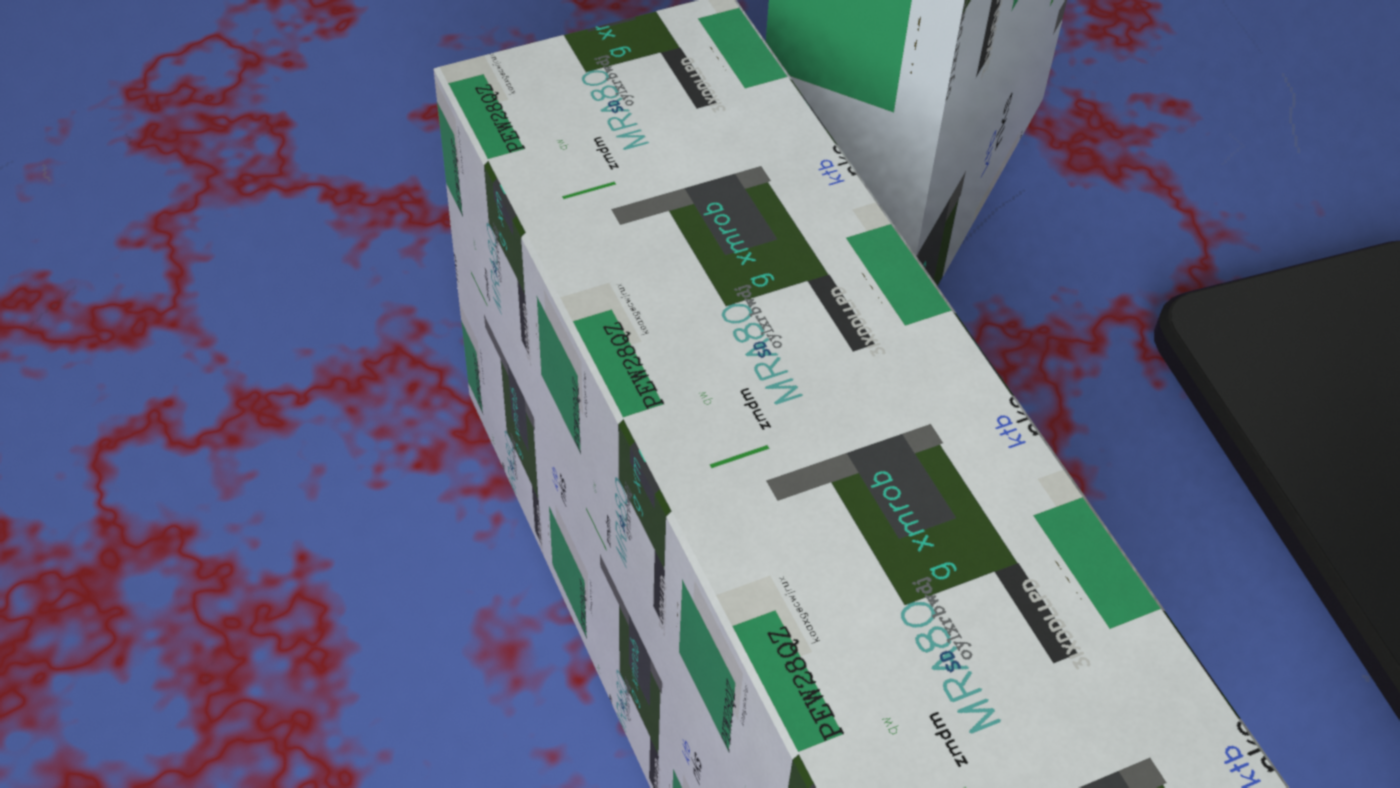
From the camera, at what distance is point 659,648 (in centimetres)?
26.0

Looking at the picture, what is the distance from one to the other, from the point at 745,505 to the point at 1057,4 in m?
0.193

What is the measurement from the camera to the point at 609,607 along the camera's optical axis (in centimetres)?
28.6

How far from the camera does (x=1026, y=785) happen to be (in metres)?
0.208

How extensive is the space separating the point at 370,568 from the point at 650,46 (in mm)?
111

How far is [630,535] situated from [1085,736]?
7.4cm

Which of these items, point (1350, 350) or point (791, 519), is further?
point (1350, 350)

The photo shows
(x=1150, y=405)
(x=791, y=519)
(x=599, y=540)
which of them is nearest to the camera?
(x=791, y=519)

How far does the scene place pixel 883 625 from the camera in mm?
222

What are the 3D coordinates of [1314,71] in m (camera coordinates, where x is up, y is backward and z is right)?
(0.078, -0.425, 0.149)

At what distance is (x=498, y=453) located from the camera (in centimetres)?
34.1

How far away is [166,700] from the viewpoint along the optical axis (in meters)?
0.308

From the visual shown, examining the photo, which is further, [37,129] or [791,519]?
[37,129]

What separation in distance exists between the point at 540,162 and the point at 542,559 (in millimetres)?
88

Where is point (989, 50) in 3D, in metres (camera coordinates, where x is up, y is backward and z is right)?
(0.064, -0.328, 0.054)

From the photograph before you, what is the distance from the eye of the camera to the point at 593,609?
299 mm

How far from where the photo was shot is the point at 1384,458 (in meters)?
0.341

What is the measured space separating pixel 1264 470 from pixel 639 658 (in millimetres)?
137

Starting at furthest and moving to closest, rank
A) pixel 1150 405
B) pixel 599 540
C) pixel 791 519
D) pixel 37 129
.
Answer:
pixel 37 129
pixel 1150 405
pixel 599 540
pixel 791 519

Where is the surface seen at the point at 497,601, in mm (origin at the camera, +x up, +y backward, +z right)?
(-38, -323, -37)

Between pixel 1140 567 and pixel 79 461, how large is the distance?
20.5cm

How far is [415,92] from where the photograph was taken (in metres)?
0.409
